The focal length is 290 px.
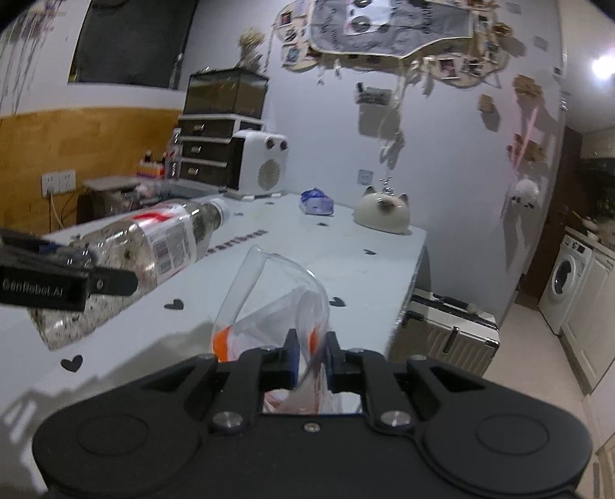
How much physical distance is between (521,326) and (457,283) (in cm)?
159.0

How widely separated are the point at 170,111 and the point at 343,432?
5.213 ft

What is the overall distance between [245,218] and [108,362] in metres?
0.567

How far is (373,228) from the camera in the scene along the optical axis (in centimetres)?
83.5

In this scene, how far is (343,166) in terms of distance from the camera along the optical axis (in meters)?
1.027

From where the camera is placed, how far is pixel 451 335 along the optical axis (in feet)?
2.599

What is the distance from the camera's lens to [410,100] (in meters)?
0.839

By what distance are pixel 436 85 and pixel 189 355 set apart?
1.042 metres

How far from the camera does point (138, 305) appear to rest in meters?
0.320

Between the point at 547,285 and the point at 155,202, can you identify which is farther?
the point at 547,285

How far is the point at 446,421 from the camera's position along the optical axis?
51mm

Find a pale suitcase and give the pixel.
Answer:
[446,330]

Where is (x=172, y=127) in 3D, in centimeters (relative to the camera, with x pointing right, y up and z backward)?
(-73.6, 72.2, -122.6)

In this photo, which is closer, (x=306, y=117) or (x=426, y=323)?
(x=426, y=323)

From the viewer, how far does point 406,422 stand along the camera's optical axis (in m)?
0.053

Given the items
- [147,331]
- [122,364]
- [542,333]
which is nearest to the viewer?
[122,364]

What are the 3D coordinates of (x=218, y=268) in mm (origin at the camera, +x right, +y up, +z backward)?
(-157, -3, -454)

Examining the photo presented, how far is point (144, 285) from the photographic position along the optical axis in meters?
0.184

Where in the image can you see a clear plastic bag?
(269, 307)
